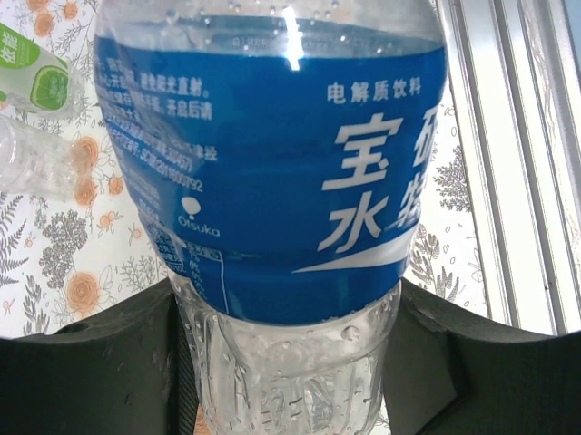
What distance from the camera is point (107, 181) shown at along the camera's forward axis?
0.373m

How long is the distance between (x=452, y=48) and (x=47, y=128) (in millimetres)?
428

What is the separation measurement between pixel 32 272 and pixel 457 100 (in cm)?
46.1

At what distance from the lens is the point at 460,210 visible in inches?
11.18

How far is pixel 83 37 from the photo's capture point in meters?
0.399

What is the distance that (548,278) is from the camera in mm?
265

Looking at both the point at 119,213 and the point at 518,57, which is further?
the point at 119,213

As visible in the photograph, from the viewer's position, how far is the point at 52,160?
1.246 ft

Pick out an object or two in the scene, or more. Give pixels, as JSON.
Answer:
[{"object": "clear bottle", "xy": [36, 159]}]

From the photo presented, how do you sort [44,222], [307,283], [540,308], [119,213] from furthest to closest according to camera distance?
[44,222] → [119,213] → [540,308] → [307,283]

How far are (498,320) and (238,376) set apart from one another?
10.31 inches

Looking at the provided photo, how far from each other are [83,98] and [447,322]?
436 millimetres

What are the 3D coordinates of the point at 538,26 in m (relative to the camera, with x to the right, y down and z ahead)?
(0.201, -0.153, 0.281)

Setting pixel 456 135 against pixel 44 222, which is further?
pixel 44 222

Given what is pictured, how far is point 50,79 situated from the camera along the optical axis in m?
0.347

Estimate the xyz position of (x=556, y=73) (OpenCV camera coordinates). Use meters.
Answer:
(0.210, -0.113, 0.275)

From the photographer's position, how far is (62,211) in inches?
15.14

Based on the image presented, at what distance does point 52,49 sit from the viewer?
1.344ft
